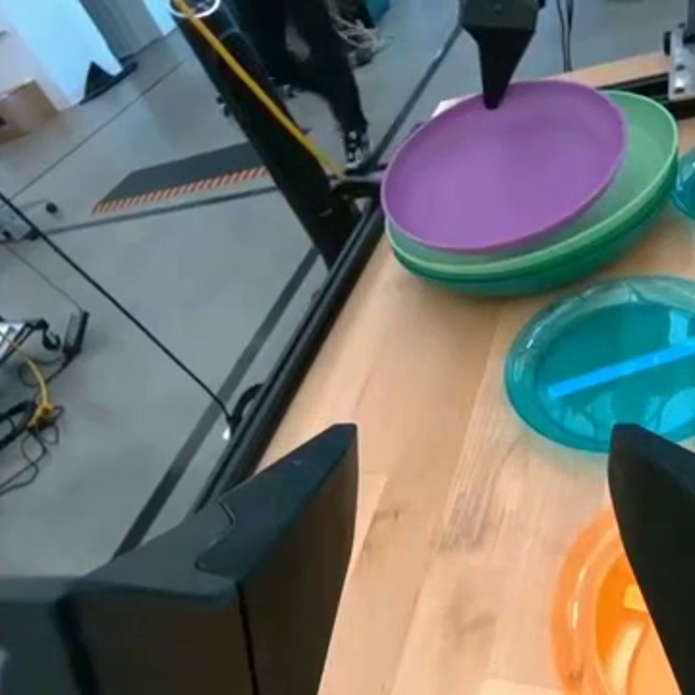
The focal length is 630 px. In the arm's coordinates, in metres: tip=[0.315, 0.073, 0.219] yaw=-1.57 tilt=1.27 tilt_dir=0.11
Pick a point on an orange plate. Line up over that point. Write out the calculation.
Orange plate: pixel (611, 663)
Going straight down, the gripper lands: below the picture
Offset right in the picture ≈ -0.001 m
Offset up in the picture ≈ 0.064 m
Picture right, in the arm's axes = (cos(yaw), sin(yaw)) = (cos(-1.57), sin(-1.57)) = (0.001, -1.000)
Picture up, in the arm's axes = (-sin(yaw), cos(yaw)) = (1.000, 0.001)
Move = offset right × picture right + offset up × picture up = -0.001 × (0.001, -1.000) + 0.064 × (1.000, 0.001) = (0.064, 0.001) m
Target = tip + move = (0.315, 0.073) + (0.064, 0.001) = (0.379, 0.074) m
Distance to move = √(0.064² + 0.001²) = 0.064 m
Lined up to begin with (within 0.02 m)? 0.064 ≥ 0.02, so no
